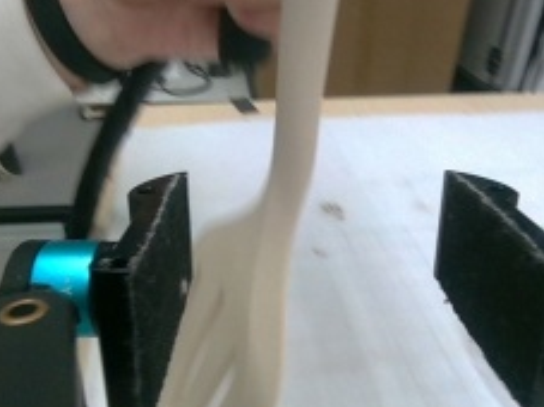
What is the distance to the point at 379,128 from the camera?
54.5cm

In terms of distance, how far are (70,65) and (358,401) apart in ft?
0.726

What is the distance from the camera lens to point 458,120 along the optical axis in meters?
0.570

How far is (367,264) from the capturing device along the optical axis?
1.163ft

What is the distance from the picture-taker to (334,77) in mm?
1899

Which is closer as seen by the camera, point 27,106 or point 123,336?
point 123,336

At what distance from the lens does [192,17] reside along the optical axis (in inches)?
9.18

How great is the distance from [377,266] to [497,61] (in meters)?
2.097

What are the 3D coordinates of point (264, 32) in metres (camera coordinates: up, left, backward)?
(0.073, 0.003, -0.222)

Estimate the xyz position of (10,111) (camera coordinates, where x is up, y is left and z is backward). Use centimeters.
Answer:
(4.8, 13.7, -26.8)

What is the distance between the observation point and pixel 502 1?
209.8 cm

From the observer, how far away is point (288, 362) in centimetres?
28.1

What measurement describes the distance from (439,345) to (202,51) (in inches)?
8.07

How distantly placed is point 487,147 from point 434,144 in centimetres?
5.3

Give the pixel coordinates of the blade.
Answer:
(238,343)

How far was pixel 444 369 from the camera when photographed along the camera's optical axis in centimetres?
28.2

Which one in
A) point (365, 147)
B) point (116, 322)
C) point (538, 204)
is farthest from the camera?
point (365, 147)

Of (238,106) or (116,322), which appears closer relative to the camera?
(116,322)
